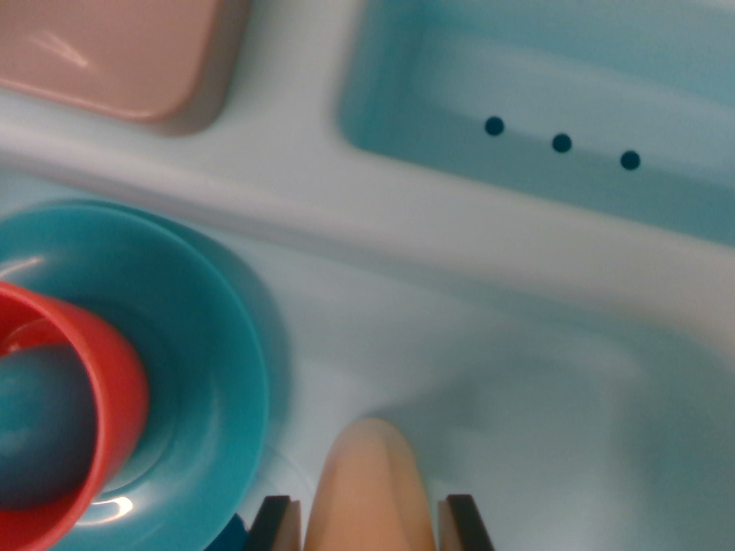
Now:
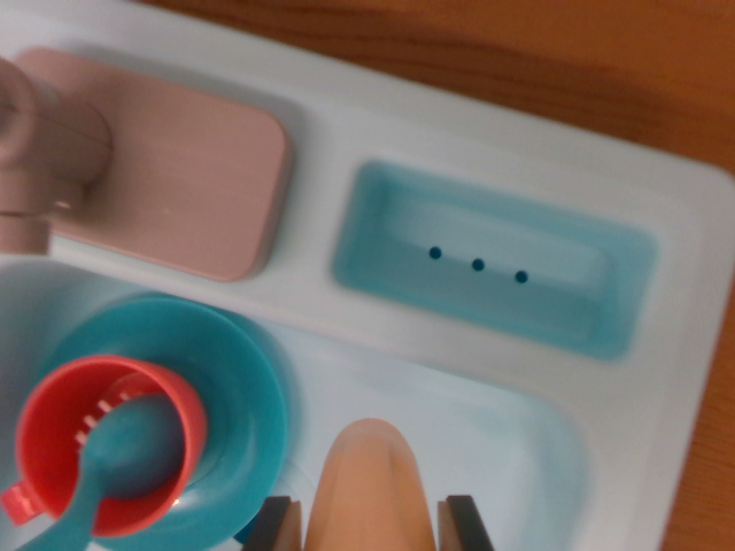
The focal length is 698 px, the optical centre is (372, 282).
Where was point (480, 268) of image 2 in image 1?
[565, 148]
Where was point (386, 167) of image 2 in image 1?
out of view
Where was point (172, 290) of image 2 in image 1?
[61, 157]
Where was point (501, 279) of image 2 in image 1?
[598, 164]
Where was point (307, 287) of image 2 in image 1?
[292, 148]
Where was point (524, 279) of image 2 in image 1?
[634, 164]
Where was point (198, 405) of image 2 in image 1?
[130, 365]
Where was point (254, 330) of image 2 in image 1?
[218, 255]
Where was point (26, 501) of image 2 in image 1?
out of view
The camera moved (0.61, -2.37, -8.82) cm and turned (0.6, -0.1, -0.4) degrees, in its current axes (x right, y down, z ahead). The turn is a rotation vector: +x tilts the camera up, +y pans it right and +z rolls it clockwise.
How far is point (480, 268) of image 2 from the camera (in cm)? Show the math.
Match in image 1: (565, 148)
Lens distortion: small
With the camera's turn undone = (565, 148) rotated by (-0.6, 0.1, 0.4) degrees = (567, 157)
Parallax in y = 157 − 268 = -111 px
Pixels from centre = 157 − 282 = -125 px
Depth = (focal length × move down − pixels from centre × move ahead) / parallax = (698 × (-2.37) − (-125) × (-8.82)) / (-111) = (-1654.26 − 1102.5) / (-111) = -2756.76 / (-111) = 24.8 cm
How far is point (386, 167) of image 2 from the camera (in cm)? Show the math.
Match in image 1: out of view, so can't triangulate
Depth ≈ 21.7 cm
